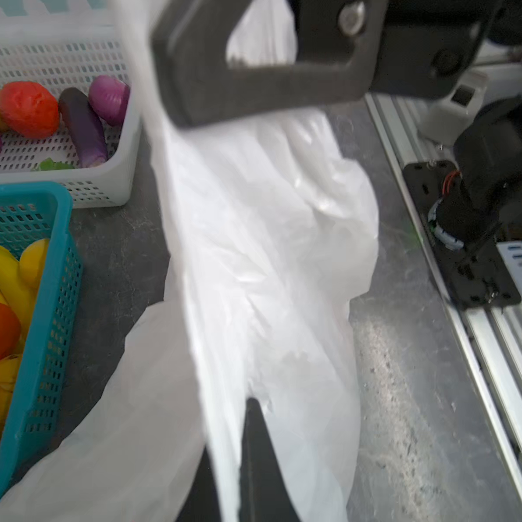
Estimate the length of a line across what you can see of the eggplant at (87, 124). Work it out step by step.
Actual span ~ 4.6 cm
Edge pixels: (69, 131), (100, 120)
Apparent span = sqrt((100 - 69)**2 + (131 - 120)**2) = 33 px
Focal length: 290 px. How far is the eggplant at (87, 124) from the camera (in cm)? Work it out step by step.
Distance from the camera = focal length * actual span / apparent span = 290 * 4.6 / 33 = 40.4 cm
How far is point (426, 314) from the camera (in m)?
0.34
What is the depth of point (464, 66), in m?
0.09
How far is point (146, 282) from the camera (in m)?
0.36
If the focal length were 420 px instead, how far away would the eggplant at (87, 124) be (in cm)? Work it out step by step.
Distance from the camera = focal length * actual span / apparent span = 420 * 4.6 / 33 = 58.5 cm
